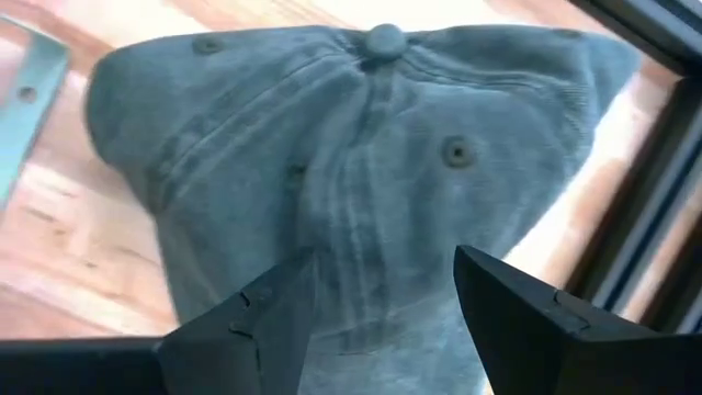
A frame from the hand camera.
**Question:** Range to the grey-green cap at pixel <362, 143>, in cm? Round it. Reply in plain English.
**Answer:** The depth of the grey-green cap at pixel <362, 143> is 12 cm.

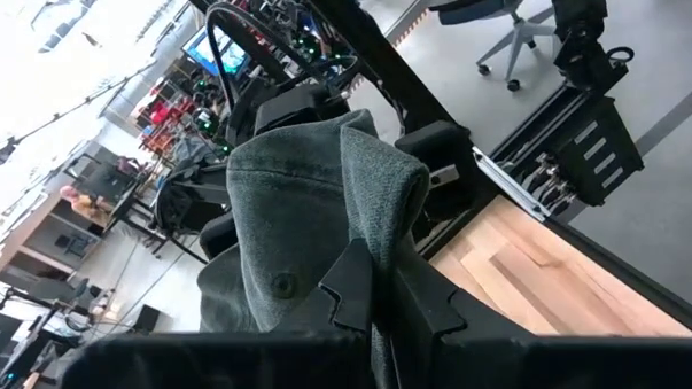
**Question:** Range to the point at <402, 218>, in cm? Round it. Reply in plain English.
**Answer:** The depth of the point at <402, 218> is 10 cm.

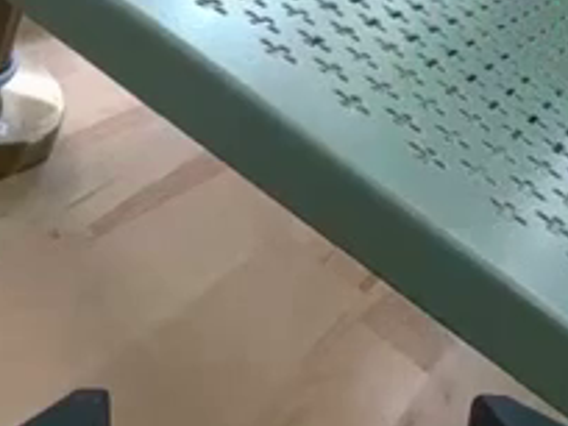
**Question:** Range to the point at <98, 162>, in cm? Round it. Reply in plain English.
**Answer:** The depth of the point at <98, 162> is 40 cm.

